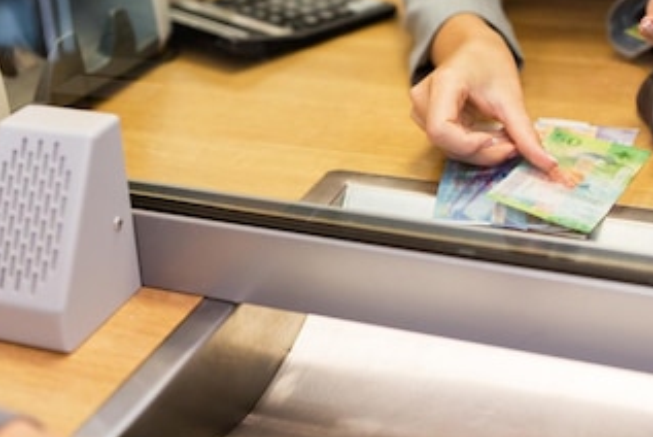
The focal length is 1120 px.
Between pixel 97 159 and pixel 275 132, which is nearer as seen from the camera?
pixel 97 159

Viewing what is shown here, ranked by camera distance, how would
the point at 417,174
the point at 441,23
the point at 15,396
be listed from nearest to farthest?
the point at 15,396
the point at 417,174
the point at 441,23

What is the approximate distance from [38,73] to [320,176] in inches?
11.2

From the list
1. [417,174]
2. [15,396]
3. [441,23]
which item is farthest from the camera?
[441,23]

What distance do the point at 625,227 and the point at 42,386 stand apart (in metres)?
0.40

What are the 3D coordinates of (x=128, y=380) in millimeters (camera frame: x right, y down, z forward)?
(-126, 103, 717)

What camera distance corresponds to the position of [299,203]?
0.81 meters

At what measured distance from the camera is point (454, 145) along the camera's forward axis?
84 cm

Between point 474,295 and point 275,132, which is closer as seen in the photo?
point 474,295

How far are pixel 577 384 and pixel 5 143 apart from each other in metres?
0.41

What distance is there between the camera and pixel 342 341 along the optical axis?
0.81m

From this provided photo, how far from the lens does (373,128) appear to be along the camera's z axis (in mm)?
932

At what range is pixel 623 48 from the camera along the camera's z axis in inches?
37.9

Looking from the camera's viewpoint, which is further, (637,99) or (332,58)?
(332,58)

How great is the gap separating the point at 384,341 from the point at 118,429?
0.67ft

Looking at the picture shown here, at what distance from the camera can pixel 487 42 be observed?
3.20ft

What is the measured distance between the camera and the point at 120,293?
0.79 meters

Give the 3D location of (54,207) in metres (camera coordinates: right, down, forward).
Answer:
(-0.18, -0.01, 0.73)

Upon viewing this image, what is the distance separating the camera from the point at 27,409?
2.27ft

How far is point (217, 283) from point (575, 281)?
0.84 ft

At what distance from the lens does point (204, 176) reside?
863mm

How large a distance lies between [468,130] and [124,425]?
348mm

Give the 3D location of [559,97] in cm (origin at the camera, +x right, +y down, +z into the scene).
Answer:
(20, -10, 93)
